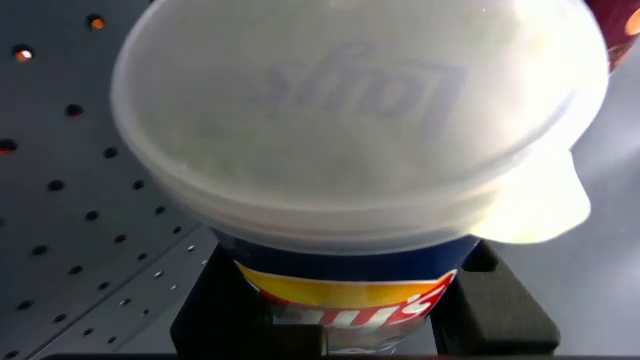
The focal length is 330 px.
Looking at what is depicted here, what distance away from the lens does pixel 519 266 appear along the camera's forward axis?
23.4cm

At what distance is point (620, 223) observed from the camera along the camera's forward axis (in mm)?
247

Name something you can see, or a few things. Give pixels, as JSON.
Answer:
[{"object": "blue can", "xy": [350, 130]}]

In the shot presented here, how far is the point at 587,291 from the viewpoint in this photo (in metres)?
0.219

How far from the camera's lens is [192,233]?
0.776ft

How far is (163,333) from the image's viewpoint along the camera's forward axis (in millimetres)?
233

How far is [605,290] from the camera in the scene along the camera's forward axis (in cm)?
21.8

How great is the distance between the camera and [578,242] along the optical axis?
241 mm

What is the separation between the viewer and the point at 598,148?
29.6 cm
